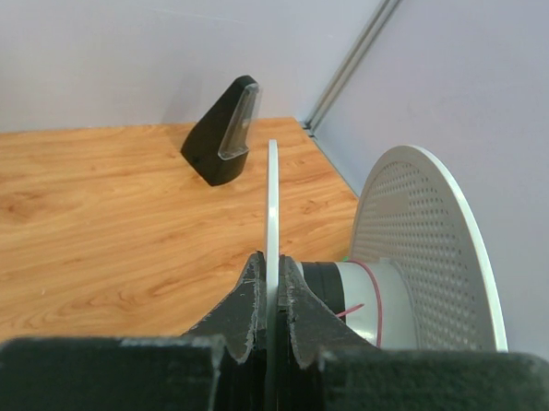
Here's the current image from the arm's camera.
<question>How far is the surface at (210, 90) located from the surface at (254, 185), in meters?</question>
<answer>Roughly 0.215m in a straight line.</answer>
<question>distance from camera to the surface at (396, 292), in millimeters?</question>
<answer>Depth: 170mm.</answer>
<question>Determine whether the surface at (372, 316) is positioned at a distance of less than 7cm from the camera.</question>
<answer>Nope.</answer>
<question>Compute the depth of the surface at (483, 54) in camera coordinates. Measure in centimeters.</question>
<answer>Around 77.4cm.</answer>
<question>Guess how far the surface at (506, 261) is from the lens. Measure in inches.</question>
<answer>Close to 31.8in.</answer>
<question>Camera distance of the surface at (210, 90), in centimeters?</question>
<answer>82.6cm.</answer>
